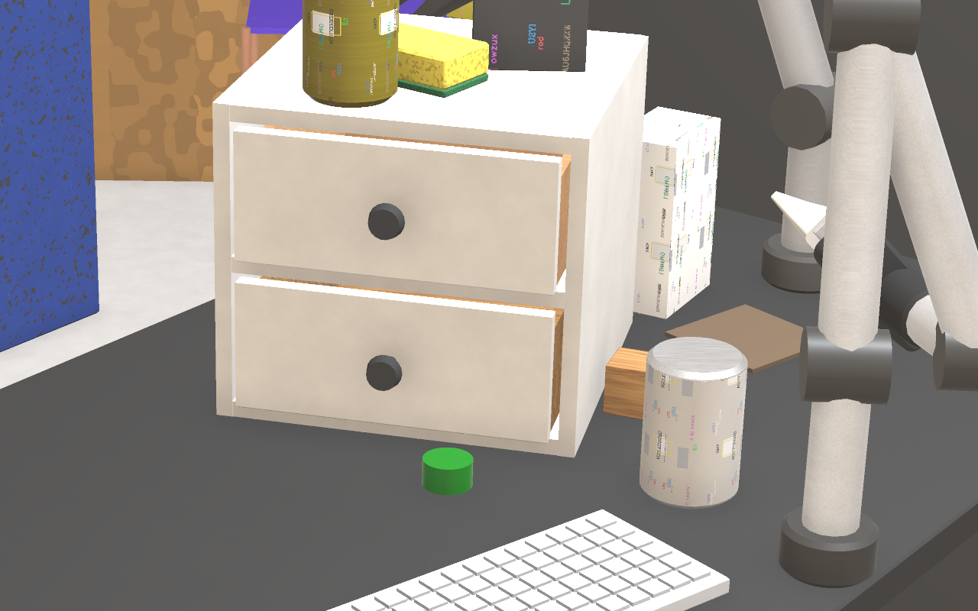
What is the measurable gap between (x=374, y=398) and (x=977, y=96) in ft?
2.419

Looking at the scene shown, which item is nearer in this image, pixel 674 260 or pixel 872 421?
pixel 872 421

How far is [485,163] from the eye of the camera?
1816mm

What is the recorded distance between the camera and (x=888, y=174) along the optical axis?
5.399 ft

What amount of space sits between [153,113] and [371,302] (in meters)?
3.191

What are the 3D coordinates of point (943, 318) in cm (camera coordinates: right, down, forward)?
(31.5, 0.9, 171.5)

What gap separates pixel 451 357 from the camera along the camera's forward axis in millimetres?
1880

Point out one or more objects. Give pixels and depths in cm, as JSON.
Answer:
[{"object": "sponge", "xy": [439, 61], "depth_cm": 187.6}, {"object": "tile", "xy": [749, 335], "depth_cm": 212.6}]

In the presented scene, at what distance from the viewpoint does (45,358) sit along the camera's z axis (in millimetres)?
4201

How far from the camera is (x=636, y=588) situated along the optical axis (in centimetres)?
167.7

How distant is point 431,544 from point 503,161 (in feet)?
0.934

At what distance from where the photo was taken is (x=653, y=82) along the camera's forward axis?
100.04 inches

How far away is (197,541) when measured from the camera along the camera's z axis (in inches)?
69.15

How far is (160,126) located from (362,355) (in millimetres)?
3182

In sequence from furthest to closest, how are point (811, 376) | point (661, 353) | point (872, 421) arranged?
1. point (872, 421)
2. point (661, 353)
3. point (811, 376)

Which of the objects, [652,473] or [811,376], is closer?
[811,376]

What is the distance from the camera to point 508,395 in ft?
6.171

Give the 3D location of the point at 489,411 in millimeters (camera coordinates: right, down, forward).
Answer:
(0, 81, 1889)
